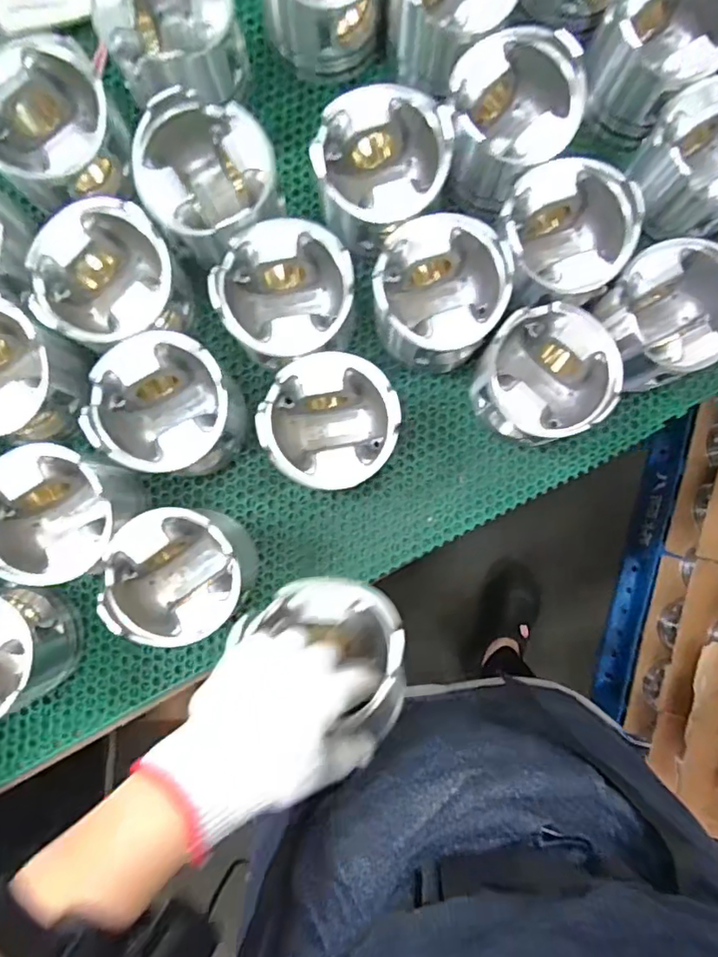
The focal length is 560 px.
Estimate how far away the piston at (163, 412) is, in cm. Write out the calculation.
Endpoints: (79, 420), (248, 420)
Actual size ≈ 15.1 cm
Apparent size = 248 − 79 = 169 px
Depth = focal length × actual size ÷ apparent size = 560 × 15.1 ÷ 169 = 50.0 cm
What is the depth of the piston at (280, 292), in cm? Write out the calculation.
Endpoints: (278, 218), (278, 367)
Actual size ≈ 13.4 cm
Apparent size = 367 − 218 = 149 px
Depth = focal length × actual size ÷ apparent size = 560 × 13.4 ÷ 149 = 50.4 cm
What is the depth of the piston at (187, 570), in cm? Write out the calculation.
Endpoints: (103, 572), (257, 572)
Actual size ≈ 13.8 cm
Apparent size = 257 − 103 = 154 px
Depth = focal length × actual size ÷ apparent size = 560 × 13.8 ÷ 154 = 50.2 cm
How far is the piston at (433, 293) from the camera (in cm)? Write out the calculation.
Endpoints: (441, 213), (441, 373)
Actual size ≈ 14.6 cm
Apparent size = 373 − 213 = 160 px
Depth = focal length × actual size ÷ apparent size = 560 × 14.6 ÷ 160 = 51.1 cm
